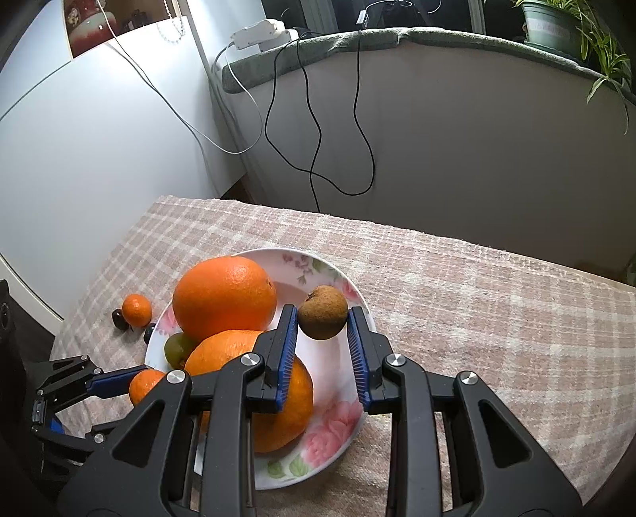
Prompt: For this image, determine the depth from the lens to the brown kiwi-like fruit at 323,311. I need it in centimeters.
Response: 11.2 cm

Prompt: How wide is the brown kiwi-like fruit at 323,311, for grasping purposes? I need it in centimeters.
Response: 2.2 cm

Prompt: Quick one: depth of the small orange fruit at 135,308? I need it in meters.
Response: 0.200 m

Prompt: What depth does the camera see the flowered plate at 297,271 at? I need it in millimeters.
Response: 187 mm

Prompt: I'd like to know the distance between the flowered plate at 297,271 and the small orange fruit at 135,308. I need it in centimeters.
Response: 18.2 cm

